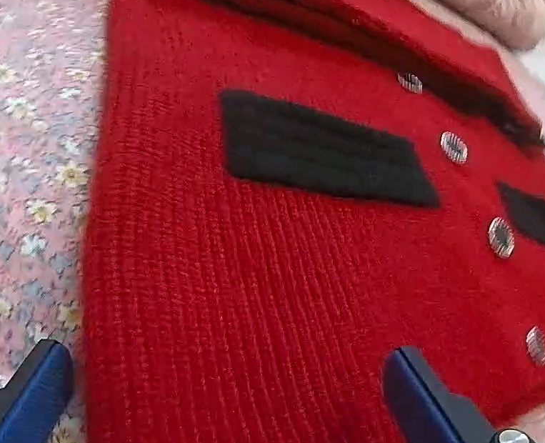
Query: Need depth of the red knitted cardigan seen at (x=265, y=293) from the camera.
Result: Approximately 136 mm.
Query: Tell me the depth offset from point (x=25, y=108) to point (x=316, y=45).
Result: Approximately 119 mm.
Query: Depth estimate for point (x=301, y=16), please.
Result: Approximately 247 mm.
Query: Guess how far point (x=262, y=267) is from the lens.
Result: Approximately 141 mm.
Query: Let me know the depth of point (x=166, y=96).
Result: Approximately 163 mm.
